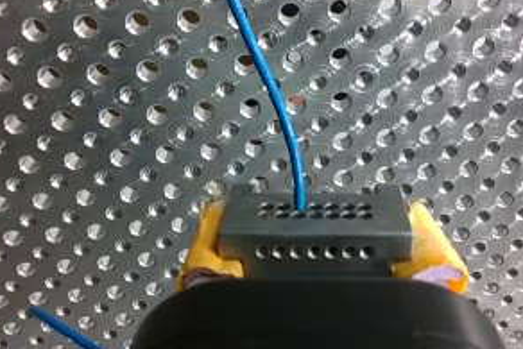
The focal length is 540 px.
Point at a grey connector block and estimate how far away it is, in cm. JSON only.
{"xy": [339, 238], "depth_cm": 11.4}
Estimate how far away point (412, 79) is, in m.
0.23
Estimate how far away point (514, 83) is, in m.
0.24
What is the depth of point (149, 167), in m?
0.25
